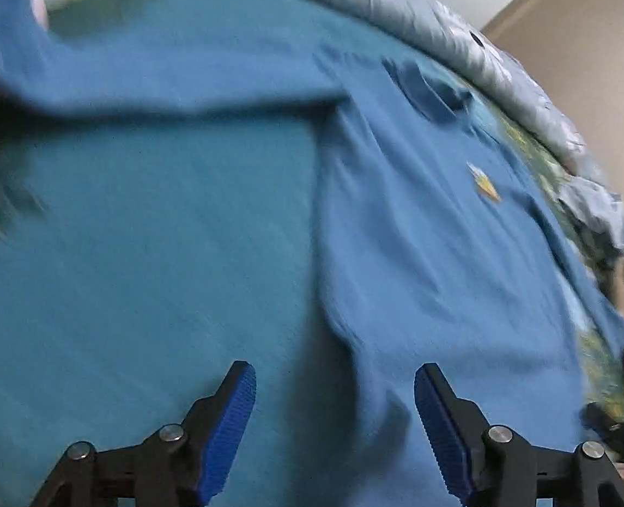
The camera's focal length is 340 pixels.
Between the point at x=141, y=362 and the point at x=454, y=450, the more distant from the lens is the point at x=141, y=362.
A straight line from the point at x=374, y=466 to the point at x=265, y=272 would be 10.3cm long.
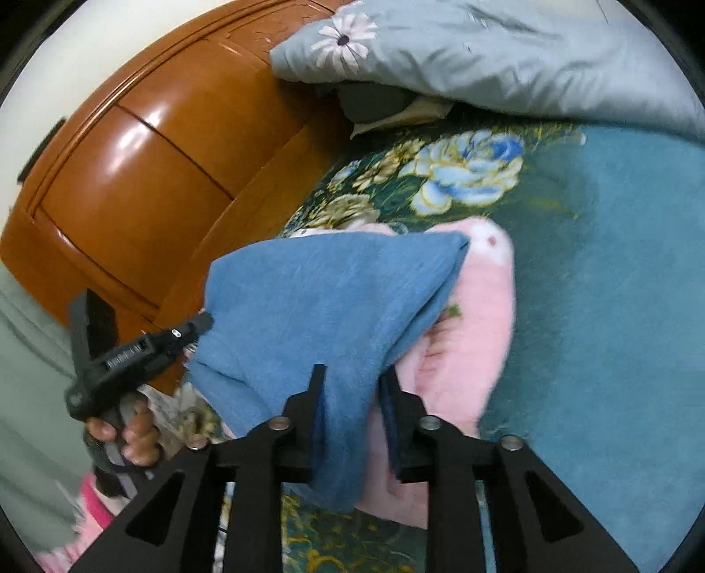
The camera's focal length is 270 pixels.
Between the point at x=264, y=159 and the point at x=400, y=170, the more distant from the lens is the point at x=264, y=159.
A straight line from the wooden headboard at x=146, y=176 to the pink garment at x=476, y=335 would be 55.5cm long.
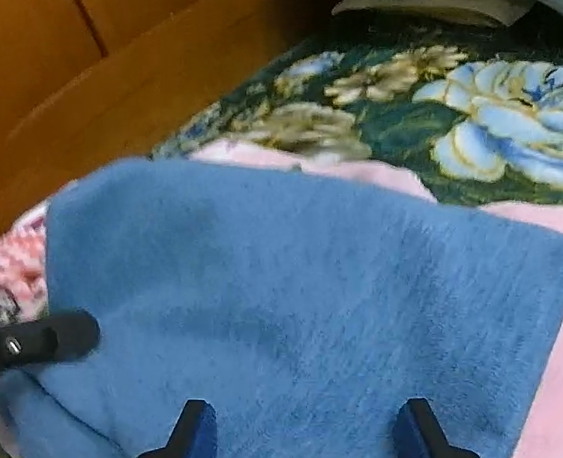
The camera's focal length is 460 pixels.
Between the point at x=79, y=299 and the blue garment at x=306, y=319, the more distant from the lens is the point at x=79, y=299.
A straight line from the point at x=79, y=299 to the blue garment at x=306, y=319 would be 11.3cm long.
